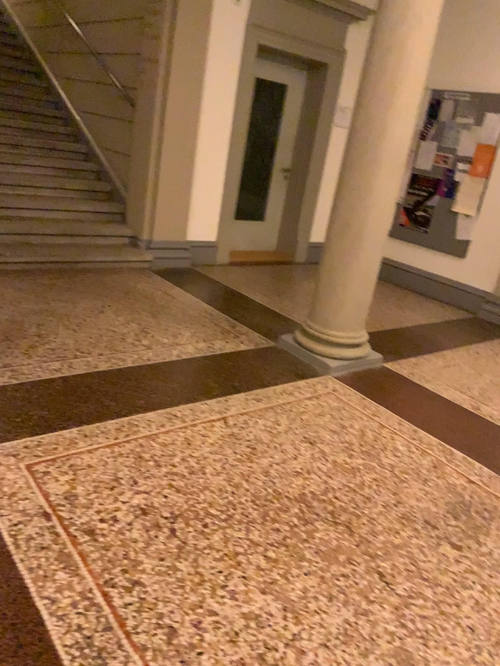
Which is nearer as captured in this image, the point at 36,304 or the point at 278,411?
the point at 278,411

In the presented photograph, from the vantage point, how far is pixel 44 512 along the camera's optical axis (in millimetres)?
1956

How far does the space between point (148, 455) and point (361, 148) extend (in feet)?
7.12

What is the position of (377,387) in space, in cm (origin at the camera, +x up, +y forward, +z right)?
(-39, 352, 81)

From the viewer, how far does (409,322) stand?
495 centimetres

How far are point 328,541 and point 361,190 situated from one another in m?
2.12

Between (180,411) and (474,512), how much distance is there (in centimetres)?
143

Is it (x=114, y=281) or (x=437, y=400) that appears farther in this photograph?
(x=114, y=281)

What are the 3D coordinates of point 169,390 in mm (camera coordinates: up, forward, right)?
(-348, 2998, -431)

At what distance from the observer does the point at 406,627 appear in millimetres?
1758

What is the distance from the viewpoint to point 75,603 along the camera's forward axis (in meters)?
1.63

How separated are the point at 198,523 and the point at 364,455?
1.00m

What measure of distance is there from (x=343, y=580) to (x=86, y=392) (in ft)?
5.15

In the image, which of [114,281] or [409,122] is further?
[114,281]

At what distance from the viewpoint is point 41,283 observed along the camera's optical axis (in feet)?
14.4

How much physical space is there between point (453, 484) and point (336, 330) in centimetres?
136

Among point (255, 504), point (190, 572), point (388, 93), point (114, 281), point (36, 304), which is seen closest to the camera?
point (190, 572)

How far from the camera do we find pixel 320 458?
103 inches

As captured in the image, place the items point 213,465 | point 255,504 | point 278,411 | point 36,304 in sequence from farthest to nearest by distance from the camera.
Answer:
point 36,304, point 278,411, point 213,465, point 255,504

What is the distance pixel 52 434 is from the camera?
2.41 metres

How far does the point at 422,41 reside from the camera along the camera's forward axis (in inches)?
122

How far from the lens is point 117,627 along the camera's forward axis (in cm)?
158

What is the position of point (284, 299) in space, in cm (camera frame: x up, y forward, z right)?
(24, 497, 31)
